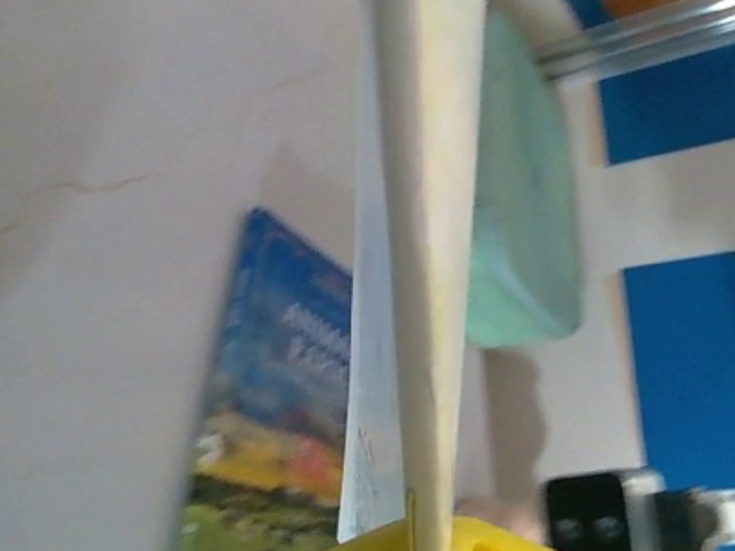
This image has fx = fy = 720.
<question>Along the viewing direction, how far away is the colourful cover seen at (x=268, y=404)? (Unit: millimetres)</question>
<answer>Around 399 millimetres</answer>
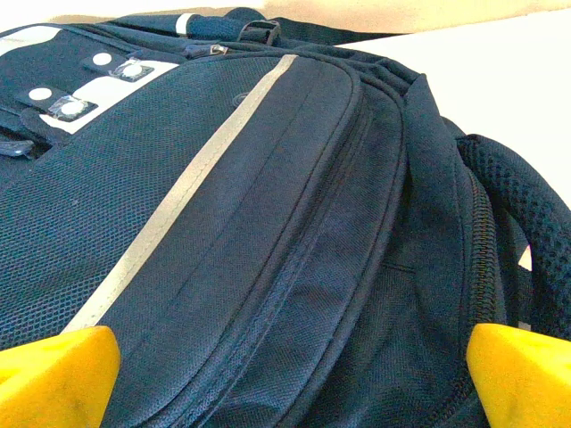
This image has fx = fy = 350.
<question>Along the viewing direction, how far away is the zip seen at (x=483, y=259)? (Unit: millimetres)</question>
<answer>Around 118 millimetres</answer>
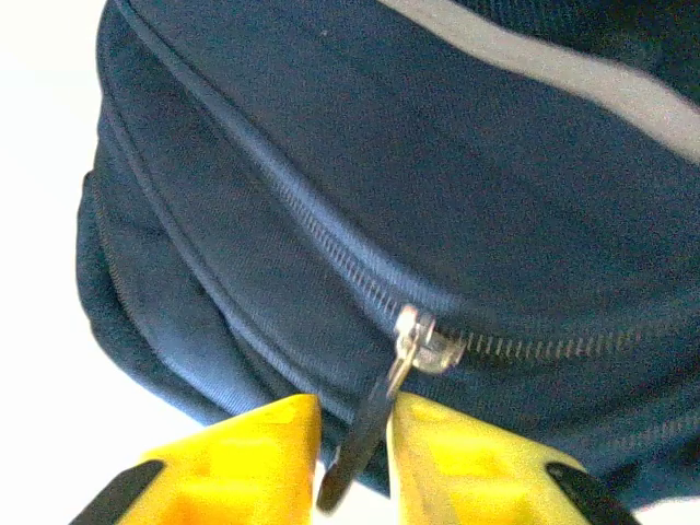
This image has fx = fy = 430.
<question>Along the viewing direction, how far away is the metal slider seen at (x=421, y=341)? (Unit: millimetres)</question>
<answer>Around 84 millimetres</answer>
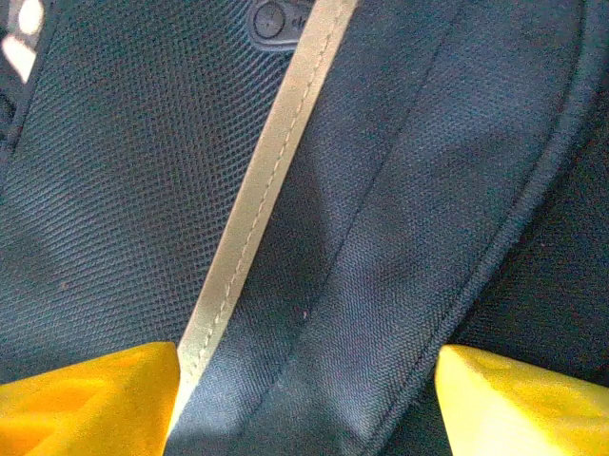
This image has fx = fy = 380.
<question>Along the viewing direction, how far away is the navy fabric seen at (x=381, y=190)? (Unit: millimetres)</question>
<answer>Around 92 millimetres</answer>
